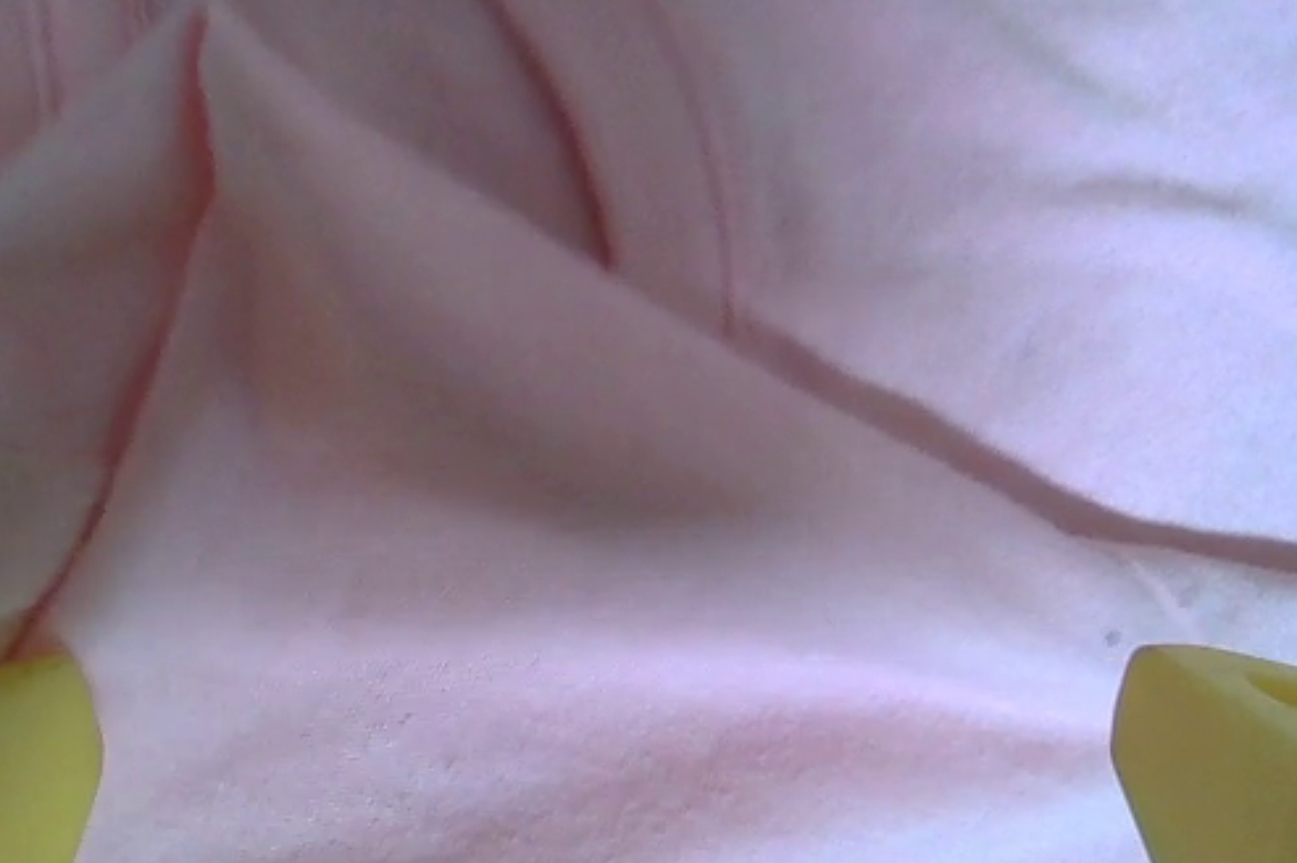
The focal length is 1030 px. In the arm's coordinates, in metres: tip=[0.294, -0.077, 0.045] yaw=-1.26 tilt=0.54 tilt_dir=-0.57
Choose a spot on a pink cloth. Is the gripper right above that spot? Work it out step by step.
Pink cloth: at (643, 246)
Going straight down, the gripper lands at: (508, 603)
Error right in the image ≈ 0.021 m
Error up in the image ≈ 0.040 m
Image right, in the arm's axes = (cos(yaw), sin(yaw)) = (cos(-1.26), sin(-1.26)) = (0.306, -0.952)
Image up, in the arm's axes = (-sin(yaw), cos(yaw)) = (0.952, 0.306)
Move = error right × image right + error up × image up = 0.021 × (0.306, -0.952) + 0.040 × (0.952, 0.306) = (0.045, -0.008) m
Goal = tip + move = (0.294, -0.077) + (0.045, -0.008) = (0.339, -0.085) m
Length of the move = √(0.045² + (-0.008)²) = 0.046 m
Lined up (within 0.02 m)? 0.046 ≥ 0.02, so no
